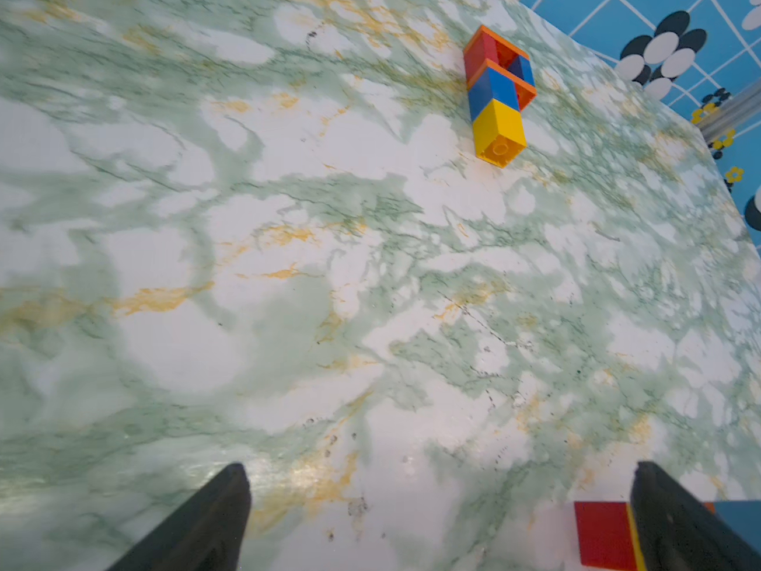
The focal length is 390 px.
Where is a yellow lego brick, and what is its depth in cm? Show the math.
Location: (498, 125)
Opposite edges: (479, 157), (518, 111)
Size in the image = √((518 - 479)² + (157 - 111)²) = 60 px
Actual size ≈ 5.2 cm
Distance = focal length × actual size / size in the image = 390 × 5.2 / 60 = 33.8 cm
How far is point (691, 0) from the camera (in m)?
0.628
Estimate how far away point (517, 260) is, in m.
0.323
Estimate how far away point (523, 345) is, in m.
0.287
